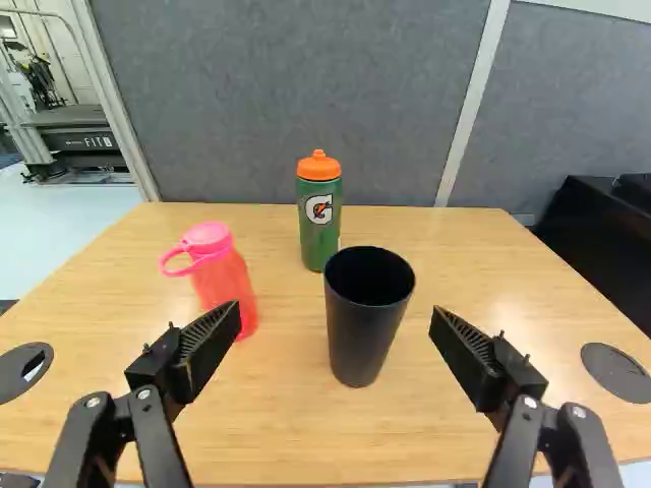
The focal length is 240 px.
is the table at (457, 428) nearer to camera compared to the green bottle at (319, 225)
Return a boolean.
True
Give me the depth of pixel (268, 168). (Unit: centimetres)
About 67.8 centimetres.
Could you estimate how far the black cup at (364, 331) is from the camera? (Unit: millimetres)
About 226 millimetres.
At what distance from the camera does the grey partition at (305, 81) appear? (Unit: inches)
About 22.1 inches.
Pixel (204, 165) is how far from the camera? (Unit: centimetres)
About 66.8 centimetres.
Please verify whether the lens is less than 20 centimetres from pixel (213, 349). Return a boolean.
True
